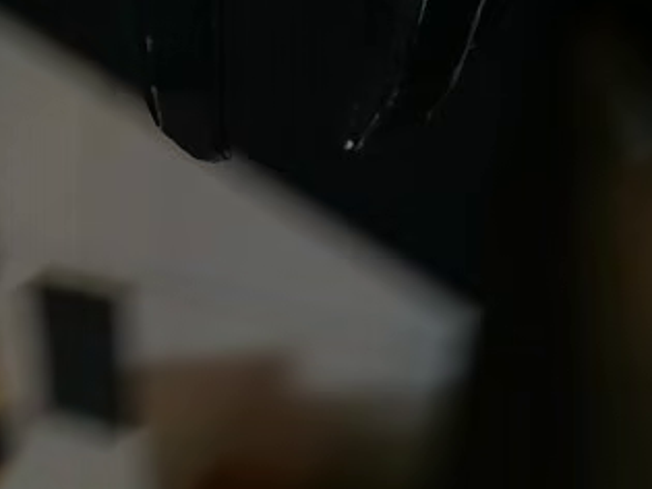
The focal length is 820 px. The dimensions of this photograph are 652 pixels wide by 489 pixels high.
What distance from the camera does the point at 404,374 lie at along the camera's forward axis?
2.900ft

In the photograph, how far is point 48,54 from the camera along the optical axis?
0.848 meters

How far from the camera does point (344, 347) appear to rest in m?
0.892

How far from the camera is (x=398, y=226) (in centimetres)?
82.2

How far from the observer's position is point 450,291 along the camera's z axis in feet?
2.737

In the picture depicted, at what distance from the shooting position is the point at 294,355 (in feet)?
3.002

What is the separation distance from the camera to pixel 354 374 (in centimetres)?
90.2

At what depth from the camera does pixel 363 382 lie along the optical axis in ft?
2.959
